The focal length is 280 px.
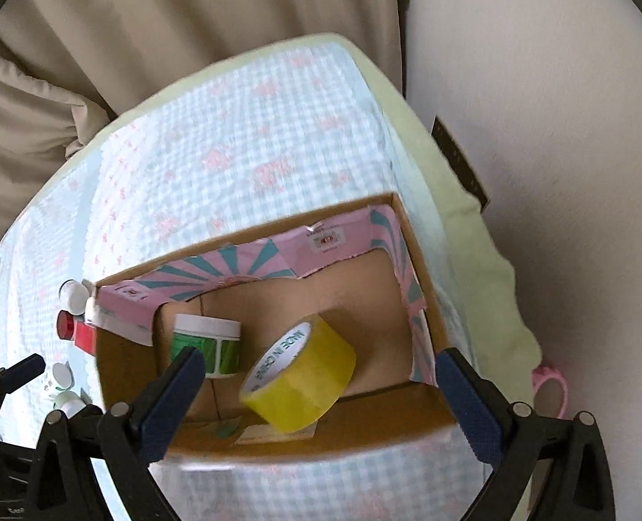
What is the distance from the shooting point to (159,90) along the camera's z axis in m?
0.540

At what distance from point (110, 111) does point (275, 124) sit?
1.976 ft

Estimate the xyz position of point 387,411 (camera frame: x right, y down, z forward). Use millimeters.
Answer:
(51, 114, 182)

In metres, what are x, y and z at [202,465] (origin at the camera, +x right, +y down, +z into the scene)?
(-0.093, 0.159, 0.154)

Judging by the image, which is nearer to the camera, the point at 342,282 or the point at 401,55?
the point at 342,282

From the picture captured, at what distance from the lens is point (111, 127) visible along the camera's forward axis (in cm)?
49.0

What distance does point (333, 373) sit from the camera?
178mm

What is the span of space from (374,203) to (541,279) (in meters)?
0.353

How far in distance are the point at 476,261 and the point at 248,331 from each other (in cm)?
26.0

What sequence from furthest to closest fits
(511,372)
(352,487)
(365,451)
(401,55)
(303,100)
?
(401,55) > (303,100) > (511,372) > (352,487) > (365,451)

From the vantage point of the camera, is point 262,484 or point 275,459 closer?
point 275,459

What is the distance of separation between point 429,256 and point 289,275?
5.57 inches

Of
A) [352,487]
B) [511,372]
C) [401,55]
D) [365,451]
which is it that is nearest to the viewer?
[365,451]

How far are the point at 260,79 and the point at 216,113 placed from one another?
3.97 inches

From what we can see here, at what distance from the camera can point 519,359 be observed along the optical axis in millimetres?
224

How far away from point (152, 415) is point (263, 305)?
0.706ft

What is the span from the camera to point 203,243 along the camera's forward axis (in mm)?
208

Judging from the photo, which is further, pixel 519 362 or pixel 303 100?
pixel 303 100

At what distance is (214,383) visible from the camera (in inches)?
10.18

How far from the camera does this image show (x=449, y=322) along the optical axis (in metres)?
0.232

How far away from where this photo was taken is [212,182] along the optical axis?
0.342m

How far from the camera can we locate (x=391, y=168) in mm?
300

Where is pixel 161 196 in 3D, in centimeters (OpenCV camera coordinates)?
(-24.2, -10.0, 35.7)
